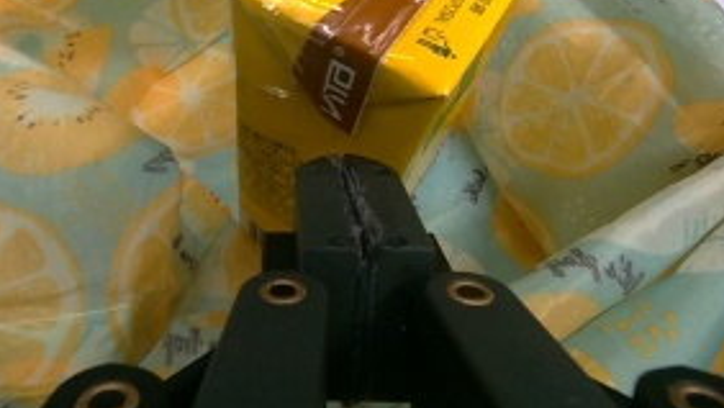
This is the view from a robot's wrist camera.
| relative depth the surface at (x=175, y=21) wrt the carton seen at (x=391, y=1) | 9 centimetres |
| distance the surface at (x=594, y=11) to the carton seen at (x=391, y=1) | 11 centimetres |
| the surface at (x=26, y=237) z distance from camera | 11 centimetres |
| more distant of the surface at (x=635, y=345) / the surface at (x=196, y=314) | the surface at (x=196, y=314) |
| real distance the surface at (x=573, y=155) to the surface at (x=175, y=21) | 13 centimetres |
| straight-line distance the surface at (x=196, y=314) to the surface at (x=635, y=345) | 11 centimetres |
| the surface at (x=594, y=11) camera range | 18 centimetres |
